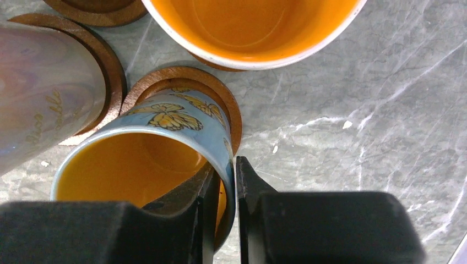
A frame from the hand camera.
side offset from the fingertips to the blue butterfly cup - Left 6.9cm
the blue butterfly cup approach depth from the gripper tips - 3.0cm
